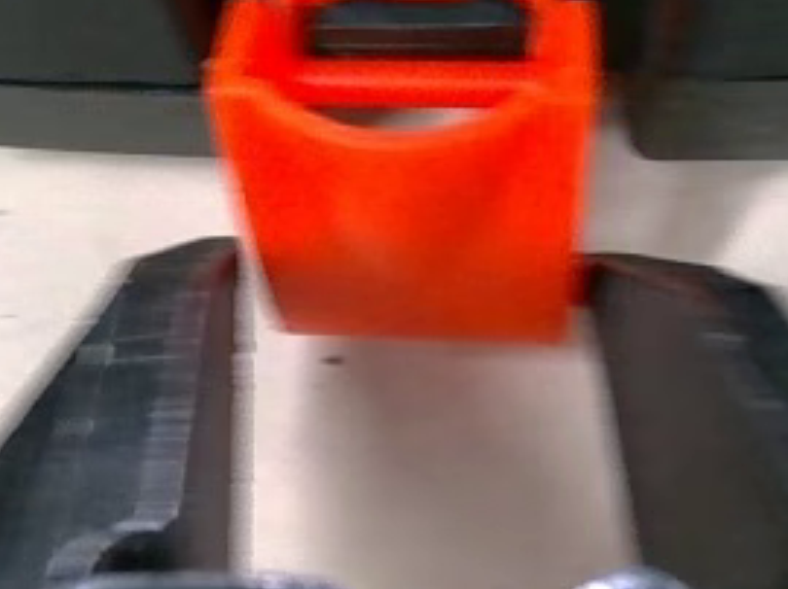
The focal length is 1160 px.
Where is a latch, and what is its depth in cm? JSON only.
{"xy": [412, 182], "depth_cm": 8.9}
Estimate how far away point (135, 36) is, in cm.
9.3
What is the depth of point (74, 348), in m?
0.078
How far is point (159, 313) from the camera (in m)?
0.084
